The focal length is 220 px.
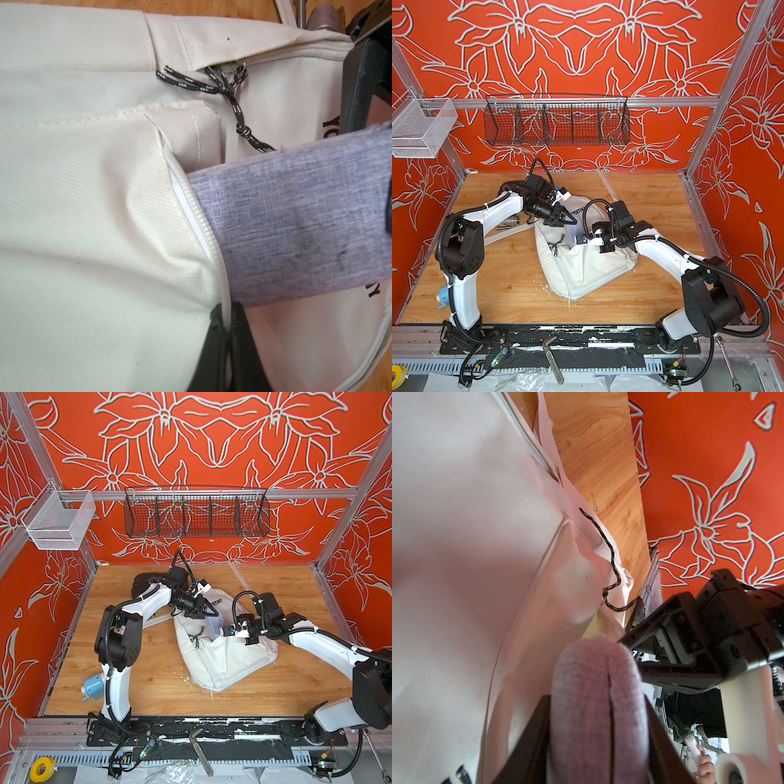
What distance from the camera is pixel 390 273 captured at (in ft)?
0.336

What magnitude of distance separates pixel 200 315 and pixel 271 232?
4.8 cm

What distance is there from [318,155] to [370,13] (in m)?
0.098

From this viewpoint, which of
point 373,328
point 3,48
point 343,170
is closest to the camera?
point 343,170

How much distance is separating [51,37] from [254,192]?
139mm

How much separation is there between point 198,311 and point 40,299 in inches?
2.65

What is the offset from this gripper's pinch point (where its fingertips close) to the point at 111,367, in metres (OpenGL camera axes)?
(-0.051, -0.019, -0.007)

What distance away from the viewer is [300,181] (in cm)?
9.8

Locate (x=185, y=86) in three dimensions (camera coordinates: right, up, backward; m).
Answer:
(-0.006, 0.073, -0.159)

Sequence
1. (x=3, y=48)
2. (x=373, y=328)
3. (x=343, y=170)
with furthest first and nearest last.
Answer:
(x=373, y=328) > (x=3, y=48) > (x=343, y=170)

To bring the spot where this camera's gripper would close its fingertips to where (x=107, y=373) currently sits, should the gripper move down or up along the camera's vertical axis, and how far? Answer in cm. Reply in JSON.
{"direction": "down", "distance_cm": 2.2}

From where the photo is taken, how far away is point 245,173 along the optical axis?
101 mm

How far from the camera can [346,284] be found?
0.105 metres

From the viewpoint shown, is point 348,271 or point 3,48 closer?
point 348,271

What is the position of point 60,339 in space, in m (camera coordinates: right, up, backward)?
(-0.056, -0.057, -0.105)

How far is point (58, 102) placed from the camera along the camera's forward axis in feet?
0.407

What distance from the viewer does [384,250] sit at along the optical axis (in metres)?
0.100

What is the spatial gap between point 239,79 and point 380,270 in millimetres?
164

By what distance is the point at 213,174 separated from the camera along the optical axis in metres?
0.104

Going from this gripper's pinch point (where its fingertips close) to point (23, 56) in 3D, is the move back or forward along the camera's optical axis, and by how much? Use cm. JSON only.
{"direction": "forward", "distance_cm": 3.5}

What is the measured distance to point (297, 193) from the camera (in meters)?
0.099

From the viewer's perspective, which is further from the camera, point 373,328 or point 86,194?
point 373,328

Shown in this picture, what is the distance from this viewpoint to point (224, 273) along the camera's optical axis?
0.099 metres

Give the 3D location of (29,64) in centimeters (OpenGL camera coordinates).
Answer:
(-8.6, 6.5, -12.9)

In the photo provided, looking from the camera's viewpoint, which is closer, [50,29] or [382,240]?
[382,240]

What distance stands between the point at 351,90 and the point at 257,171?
0.282ft

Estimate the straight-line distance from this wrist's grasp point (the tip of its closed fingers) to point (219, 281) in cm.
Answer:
1.5
